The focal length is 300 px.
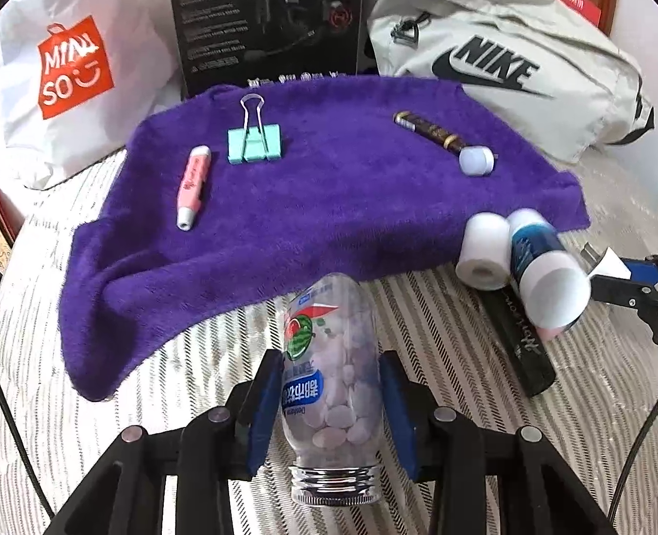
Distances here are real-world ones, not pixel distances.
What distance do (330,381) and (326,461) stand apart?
2.5 centimetres

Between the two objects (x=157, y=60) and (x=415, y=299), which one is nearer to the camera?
(x=415, y=299)

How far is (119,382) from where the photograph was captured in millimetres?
122

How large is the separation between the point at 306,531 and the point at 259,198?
19.3 centimetres

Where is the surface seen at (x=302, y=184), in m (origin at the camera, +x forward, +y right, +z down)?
(0.203, -0.019, -0.059)

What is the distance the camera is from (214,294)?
135 millimetres

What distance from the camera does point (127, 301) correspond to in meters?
0.117

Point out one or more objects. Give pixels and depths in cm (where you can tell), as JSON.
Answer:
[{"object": "grey bag", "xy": [505, 67], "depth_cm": 23.0}, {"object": "black case", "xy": [524, 344], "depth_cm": 12.9}, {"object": "small pale plug light", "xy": [477, 160], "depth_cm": 20.6}, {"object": "dark tube", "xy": [430, 133], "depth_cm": 24.3}, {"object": "black box", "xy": [267, 14]}, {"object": "purple towel", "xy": [287, 218], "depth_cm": 18.4}]

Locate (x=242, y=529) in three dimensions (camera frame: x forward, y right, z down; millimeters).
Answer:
(87, -38, 112)

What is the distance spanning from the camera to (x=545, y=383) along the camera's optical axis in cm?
11.5

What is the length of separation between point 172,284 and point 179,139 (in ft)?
0.586

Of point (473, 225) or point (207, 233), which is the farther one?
point (207, 233)

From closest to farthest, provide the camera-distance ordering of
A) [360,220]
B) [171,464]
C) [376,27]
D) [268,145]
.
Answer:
[171,464] < [360,220] < [268,145] < [376,27]

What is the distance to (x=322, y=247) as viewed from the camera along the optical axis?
0.441ft

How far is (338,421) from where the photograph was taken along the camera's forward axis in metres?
0.080

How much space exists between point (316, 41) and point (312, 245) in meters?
0.293

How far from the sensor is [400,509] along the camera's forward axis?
9.4 centimetres

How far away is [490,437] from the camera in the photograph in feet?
0.211
